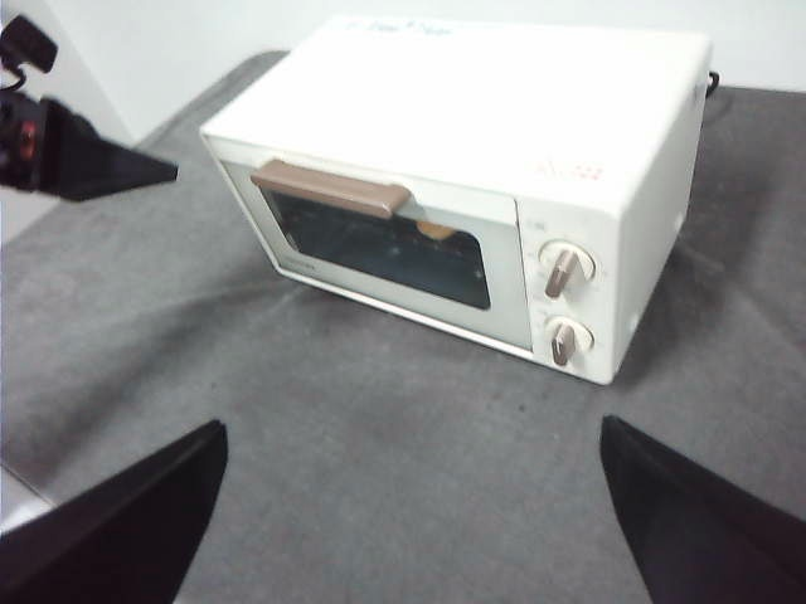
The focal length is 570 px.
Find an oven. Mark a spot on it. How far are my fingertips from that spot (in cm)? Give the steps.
Where the fingertips would meet: at (417, 436), depth ≈ 12.3 cm
Oven: at (504, 113), depth ≈ 40.9 cm
Ahead = object depth - fingertip depth = 40.9 - 12.3 = 28.6 cm
Right of the fingertips ≈ 6.4 cm
Down from the fingertips ≈ -16.4 cm
Distance = √(ahead² + right² + down²) = √(28.6² + 6.4² + (-16.4)²) = 33.6 cm
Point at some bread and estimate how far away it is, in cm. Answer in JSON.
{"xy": [437, 229], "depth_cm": 42.6}
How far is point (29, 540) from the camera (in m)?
0.076
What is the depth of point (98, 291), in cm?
70.7
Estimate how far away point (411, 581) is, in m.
0.406
